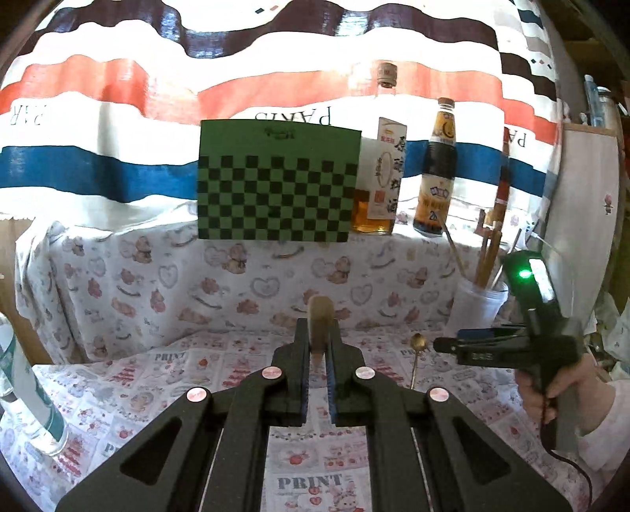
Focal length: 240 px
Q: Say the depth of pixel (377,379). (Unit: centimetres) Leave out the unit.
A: 7.3
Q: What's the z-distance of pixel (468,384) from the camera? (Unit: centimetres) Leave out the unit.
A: 24.0
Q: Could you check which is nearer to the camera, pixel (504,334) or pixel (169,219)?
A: pixel (504,334)
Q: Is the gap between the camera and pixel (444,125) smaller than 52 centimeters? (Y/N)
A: Y
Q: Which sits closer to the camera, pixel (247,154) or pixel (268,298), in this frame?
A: pixel (247,154)
